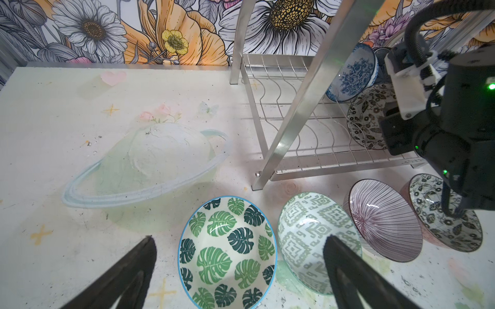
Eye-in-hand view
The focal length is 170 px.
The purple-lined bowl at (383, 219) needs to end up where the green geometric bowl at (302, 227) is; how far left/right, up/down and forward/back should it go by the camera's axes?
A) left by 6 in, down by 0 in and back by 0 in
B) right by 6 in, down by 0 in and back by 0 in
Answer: A)
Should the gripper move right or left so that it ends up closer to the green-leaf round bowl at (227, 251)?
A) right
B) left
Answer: B)
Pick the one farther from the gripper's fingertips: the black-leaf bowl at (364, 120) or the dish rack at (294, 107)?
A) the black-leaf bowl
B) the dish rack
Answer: A)
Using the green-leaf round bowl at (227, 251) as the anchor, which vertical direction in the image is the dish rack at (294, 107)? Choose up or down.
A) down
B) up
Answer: B)
